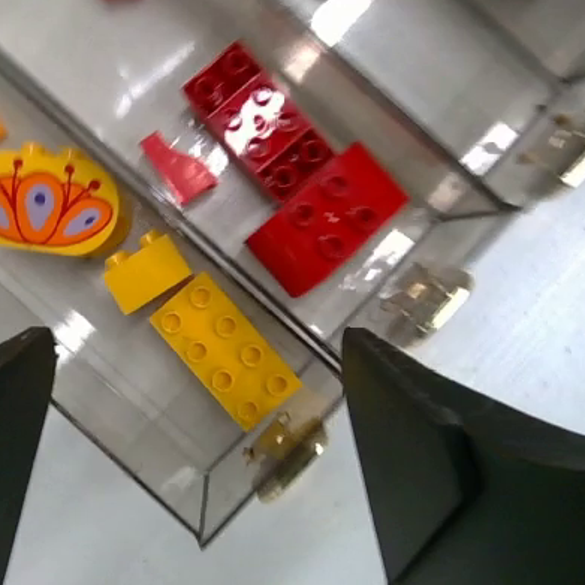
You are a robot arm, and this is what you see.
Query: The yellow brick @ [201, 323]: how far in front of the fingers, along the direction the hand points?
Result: 5.8 cm
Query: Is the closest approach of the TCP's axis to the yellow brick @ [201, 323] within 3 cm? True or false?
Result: false
